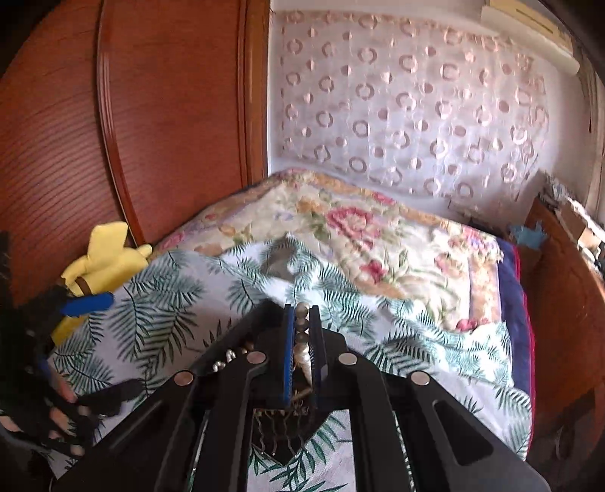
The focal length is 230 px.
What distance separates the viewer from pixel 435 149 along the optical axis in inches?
57.48

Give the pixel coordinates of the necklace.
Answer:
(302, 329)

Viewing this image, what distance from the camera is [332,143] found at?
185.3cm

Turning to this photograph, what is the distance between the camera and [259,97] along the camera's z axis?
1.717 metres

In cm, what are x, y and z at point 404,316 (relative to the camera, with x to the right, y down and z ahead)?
(28.5, 16.8, 58.7)

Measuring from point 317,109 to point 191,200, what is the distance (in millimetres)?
1401

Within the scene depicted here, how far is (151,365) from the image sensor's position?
0.230m

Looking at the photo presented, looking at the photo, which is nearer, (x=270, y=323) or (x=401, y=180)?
(x=270, y=323)

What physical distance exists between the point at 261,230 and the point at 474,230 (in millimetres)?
1123

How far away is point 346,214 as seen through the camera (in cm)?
108.2

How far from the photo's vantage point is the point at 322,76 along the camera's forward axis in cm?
150.7

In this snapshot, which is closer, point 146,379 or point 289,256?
point 146,379

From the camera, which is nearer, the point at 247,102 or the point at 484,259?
the point at 484,259

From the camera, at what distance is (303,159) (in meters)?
2.080

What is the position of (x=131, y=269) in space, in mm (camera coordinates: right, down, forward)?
(-477, 38, 526)

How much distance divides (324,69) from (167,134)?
1467 millimetres

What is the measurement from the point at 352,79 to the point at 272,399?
2027mm

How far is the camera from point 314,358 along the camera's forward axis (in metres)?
0.081
